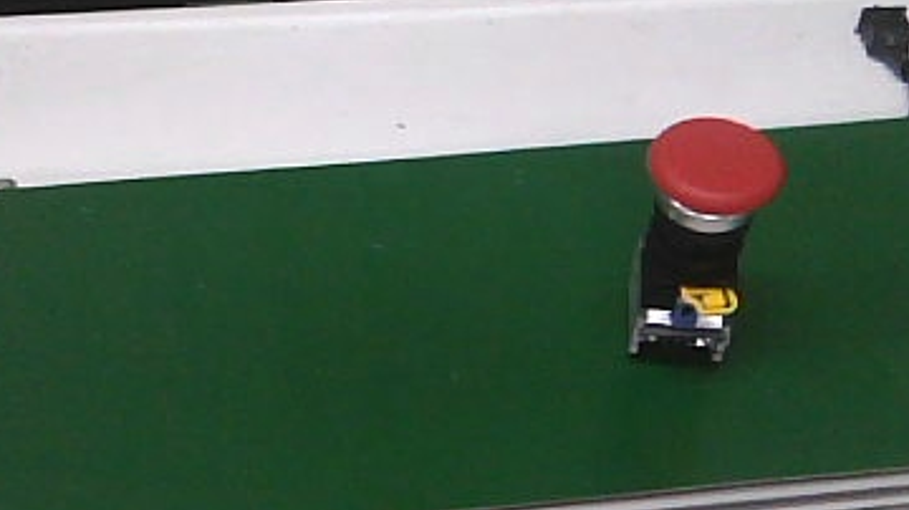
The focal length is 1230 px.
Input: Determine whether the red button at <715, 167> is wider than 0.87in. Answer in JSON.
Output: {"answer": true}
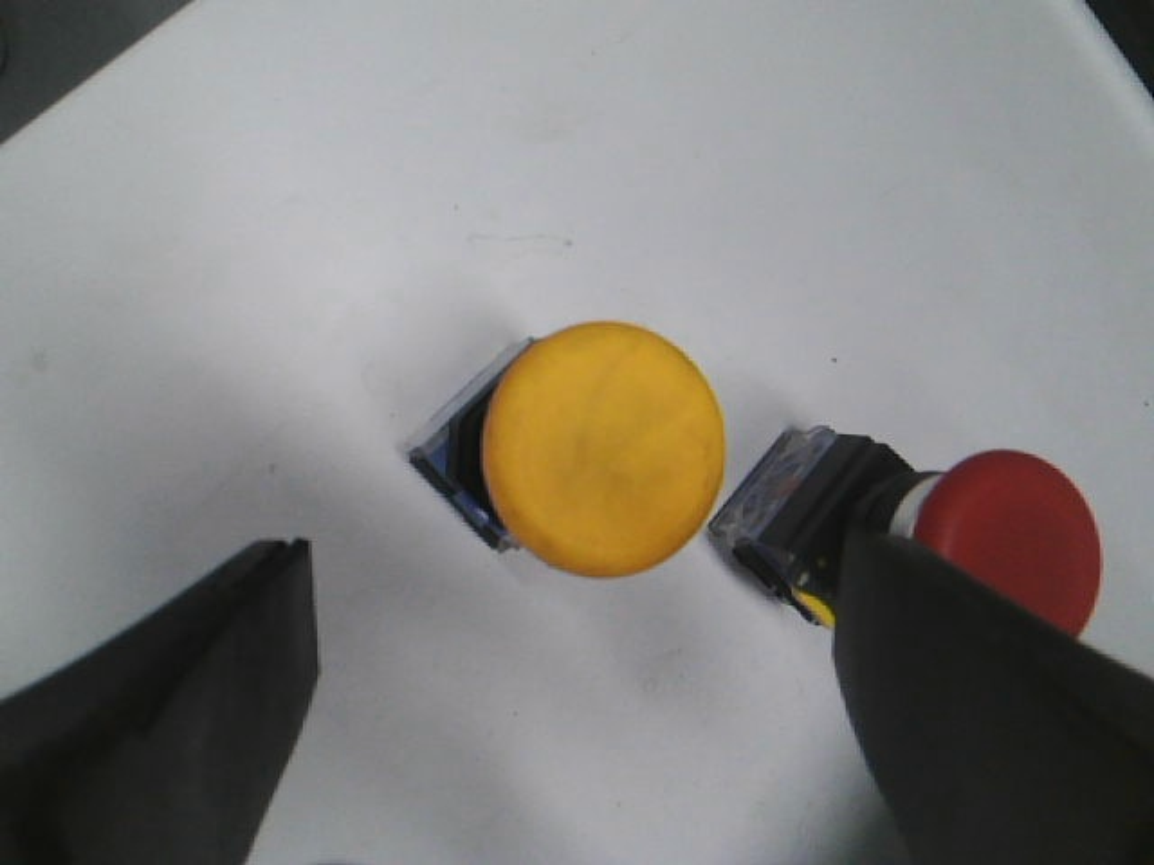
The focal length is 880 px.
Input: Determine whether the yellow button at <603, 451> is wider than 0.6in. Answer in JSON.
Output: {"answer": true}
